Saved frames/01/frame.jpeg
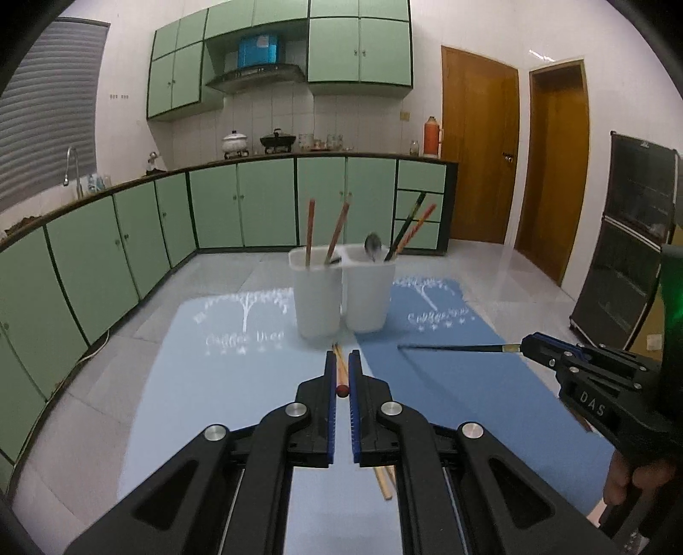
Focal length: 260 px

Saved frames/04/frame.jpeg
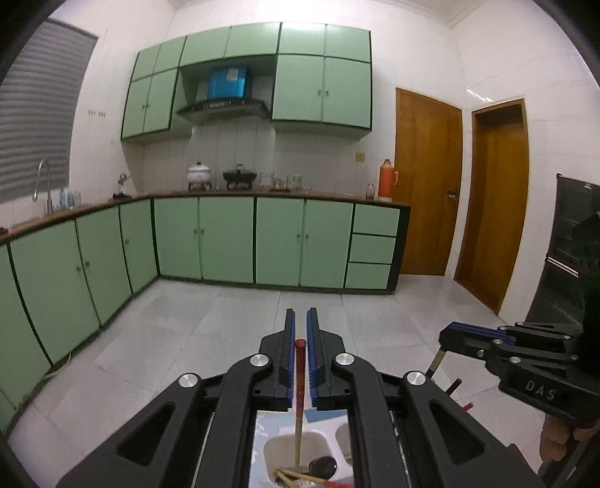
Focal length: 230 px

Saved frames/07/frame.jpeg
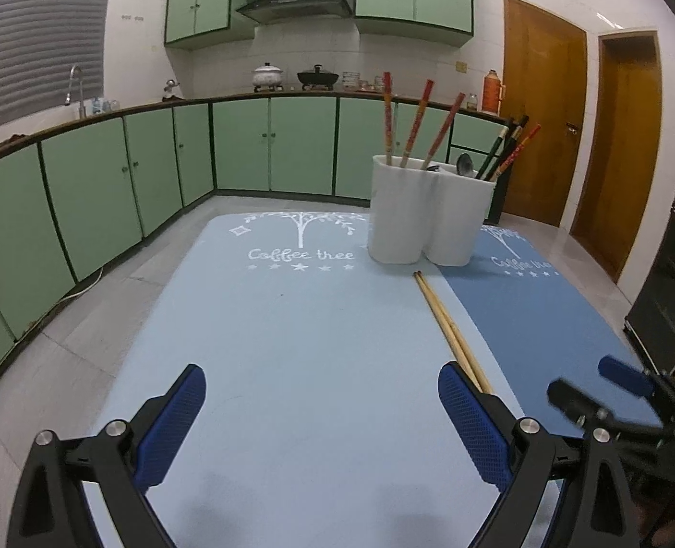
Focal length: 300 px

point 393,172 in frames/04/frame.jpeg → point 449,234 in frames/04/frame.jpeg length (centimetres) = 120
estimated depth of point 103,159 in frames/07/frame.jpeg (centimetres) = 97
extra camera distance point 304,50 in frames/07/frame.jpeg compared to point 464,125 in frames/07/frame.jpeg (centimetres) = 31
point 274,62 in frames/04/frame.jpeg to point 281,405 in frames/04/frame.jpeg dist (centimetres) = 222
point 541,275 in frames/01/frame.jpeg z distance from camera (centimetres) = 182
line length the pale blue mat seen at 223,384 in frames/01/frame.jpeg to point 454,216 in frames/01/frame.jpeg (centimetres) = 259
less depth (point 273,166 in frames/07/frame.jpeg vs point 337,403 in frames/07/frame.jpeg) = point 337,403 in frames/07/frame.jpeg
